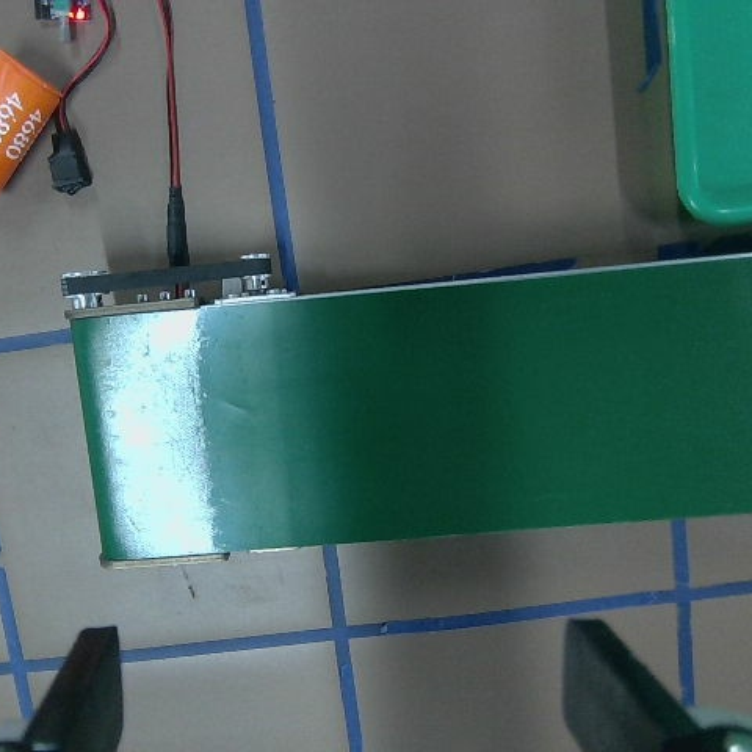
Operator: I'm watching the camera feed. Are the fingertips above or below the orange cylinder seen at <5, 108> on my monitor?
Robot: Below.
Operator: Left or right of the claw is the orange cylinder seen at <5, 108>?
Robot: Left.
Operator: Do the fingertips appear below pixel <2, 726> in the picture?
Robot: No.
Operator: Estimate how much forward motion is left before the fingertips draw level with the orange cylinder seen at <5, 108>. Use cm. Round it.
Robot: Approximately 30 cm.
